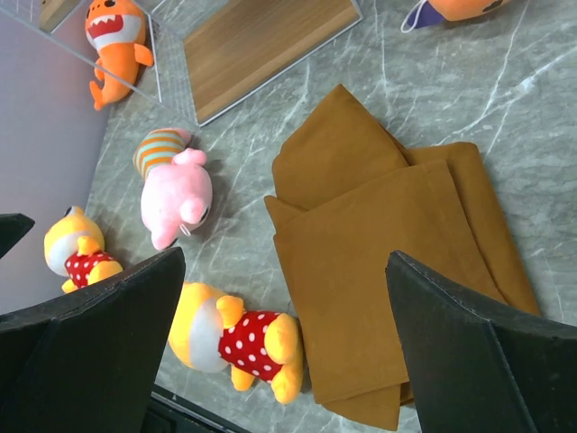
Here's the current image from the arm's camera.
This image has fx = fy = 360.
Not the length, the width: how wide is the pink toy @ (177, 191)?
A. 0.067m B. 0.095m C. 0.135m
B
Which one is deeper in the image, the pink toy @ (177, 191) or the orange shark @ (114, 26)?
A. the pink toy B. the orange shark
B
